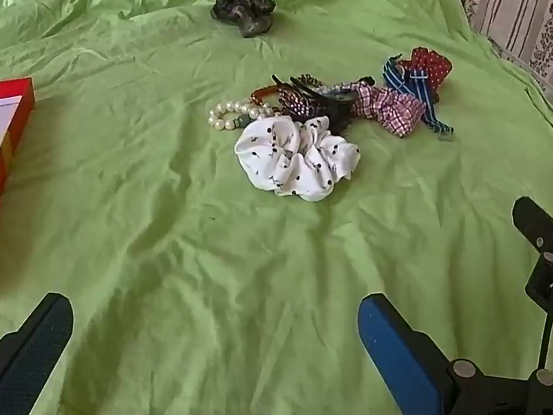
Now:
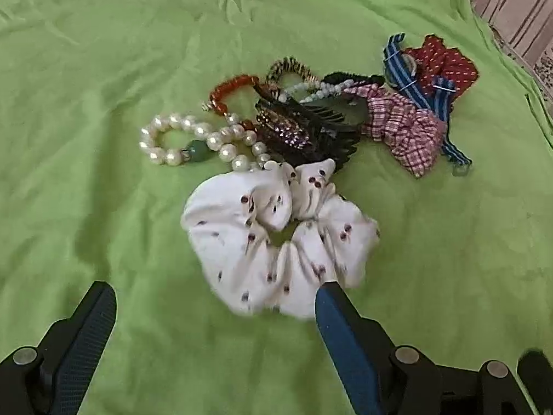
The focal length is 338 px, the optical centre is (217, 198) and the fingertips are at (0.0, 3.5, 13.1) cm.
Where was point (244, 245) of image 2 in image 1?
[270, 154]
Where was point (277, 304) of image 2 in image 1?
[293, 190]
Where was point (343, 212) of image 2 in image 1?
[333, 141]
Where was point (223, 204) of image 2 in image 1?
[257, 135]
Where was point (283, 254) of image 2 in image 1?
[294, 158]
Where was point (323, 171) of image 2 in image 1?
[320, 121]
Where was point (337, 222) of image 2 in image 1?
[329, 146]
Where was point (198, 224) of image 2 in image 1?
[243, 149]
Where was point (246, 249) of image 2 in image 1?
[272, 156]
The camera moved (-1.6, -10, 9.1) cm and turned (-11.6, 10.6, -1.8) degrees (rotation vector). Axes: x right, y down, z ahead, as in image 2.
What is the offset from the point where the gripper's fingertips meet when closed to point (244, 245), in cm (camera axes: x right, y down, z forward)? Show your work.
Match in image 1: (270, 154)
Lens distortion: small
Corrected for the turn = (270, 154) rotated by (11.6, -10.6, 1.8) degrees = (210, 83)
Parallax in y = 83 − 245 = -162 px
Pixels from centre = 83 − 198 = -115 px
Depth = (focal length × move down − pixels from centre × move ahead) ÷ parallax = (338 × (-10) − (-115) × 9.1) ÷ (-162) = (-3380 − (-1046.5)) ÷ (-162) = -2333.5 ÷ (-162) = 14.4 cm
Right of the camera = (x − centre x) × depth ÷ focal length = (244 − 217) × 14.4 ÷ 338 = 1.2 cm
Down from the camera = (y − centre y) × depth ÷ focal length = (245 − 198) × 14.4 ÷ 338 = 2.0 cm
From the fingertips = (right, down, depth) − fingertips = (1.2, 2.0, 14.4) − (0.0, 3.5, 13.1) = (1.2, -1.5, 1.3) cm
Between the fingers? no
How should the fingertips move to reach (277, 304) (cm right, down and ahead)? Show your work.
Match in image 1: (293, 190)
Lens distortion: small
Corrected for the turn = (293, 190) rotated by (11.6, -10.6, 1.8) degrees = (231, 123)
Parallax in y = 123 − 304 = -181 px
Pixels from centre = 123 − 198 = -75 px
Depth = (focal length × move down − pixels from centre × move ahead) ÷ parallax = (338 × (-10) − (-75) × 9.1) ÷ (-181) = (-3380 − (-682.5)) ÷ (-181) = -2697.5 ÷ (-181) = 14.9 cm
Right of the camera ≈ 2.8 cm
Down from the camera ≈ 4.9 cm
From the fingertips = (right, down, depth) − fingertips = (2.8, 4.9, 14.9) − (0.0, 3.5, 13.1) = (2.8, 1.4, 1.8) cm
Between the fingers? no
